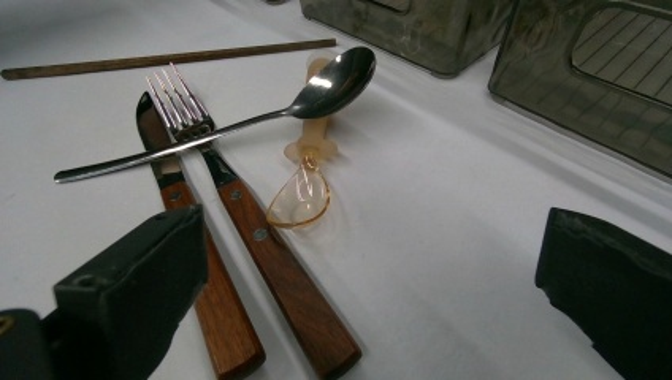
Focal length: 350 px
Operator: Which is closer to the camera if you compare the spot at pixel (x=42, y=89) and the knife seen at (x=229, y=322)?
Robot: The knife seen at (x=229, y=322)
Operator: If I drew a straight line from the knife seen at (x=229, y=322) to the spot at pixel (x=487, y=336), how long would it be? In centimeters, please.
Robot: About 9.0 cm
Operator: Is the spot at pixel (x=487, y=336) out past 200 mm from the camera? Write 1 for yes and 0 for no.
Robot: 0
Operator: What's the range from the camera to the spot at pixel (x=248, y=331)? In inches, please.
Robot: About 4.6 in
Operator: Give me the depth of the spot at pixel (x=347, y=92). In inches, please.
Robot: About 6.6 in
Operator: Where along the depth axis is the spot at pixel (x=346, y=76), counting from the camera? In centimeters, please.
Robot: About 16.6 cm
